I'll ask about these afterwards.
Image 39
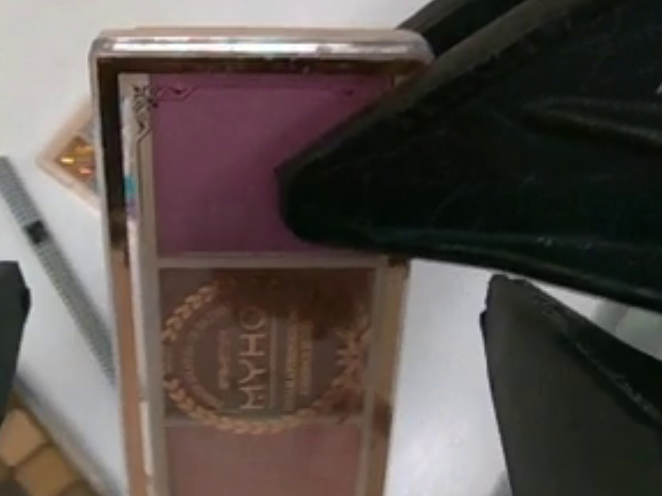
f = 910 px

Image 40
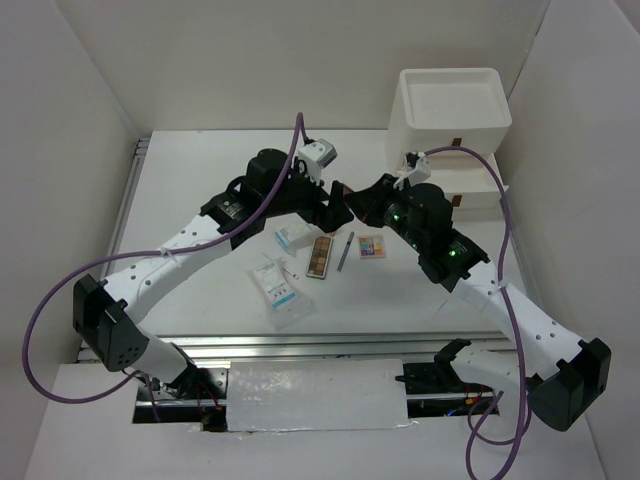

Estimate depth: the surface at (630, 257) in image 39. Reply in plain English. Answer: Looks like 12.7 cm.
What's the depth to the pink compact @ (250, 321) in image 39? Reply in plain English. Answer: 14.5 cm or so.
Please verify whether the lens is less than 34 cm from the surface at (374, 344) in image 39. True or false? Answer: True.
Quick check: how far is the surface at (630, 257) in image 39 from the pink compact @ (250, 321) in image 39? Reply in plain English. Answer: Roughly 5.8 cm in a straight line.
